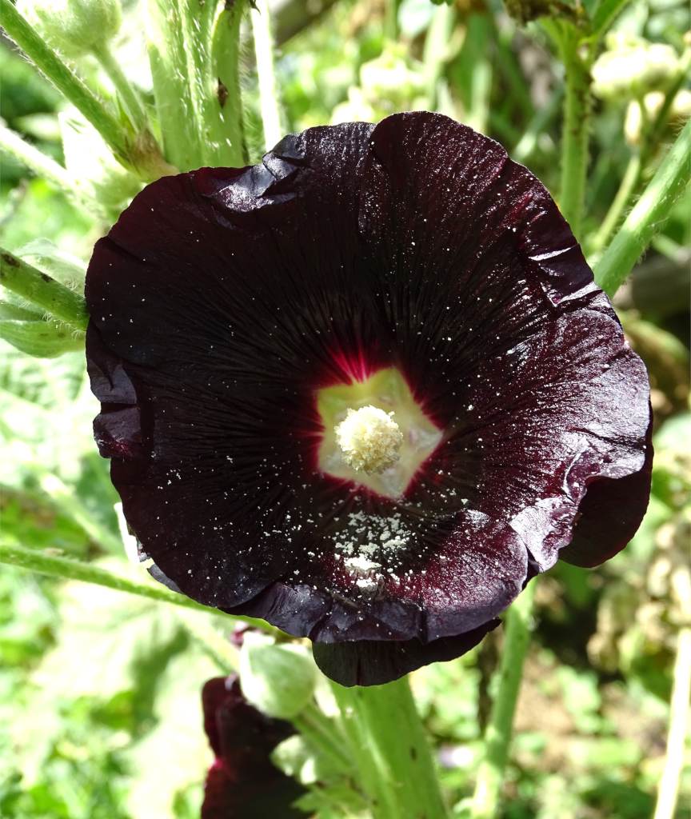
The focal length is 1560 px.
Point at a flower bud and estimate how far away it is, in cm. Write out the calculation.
Pixel: (633, 68)
Edges: (593, 79), (677, 57)
Size in the image = sqrt((677 - 593)**2 + (79 - 57)**2) = 87 px
Actual size ~ 2.2 cm
Depth = focal length * actual size / size in the image = 1560 * 2.2 / 87 = 39.4 cm
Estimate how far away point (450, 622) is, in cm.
23.7
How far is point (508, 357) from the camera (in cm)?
25.3
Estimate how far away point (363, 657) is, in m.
0.24
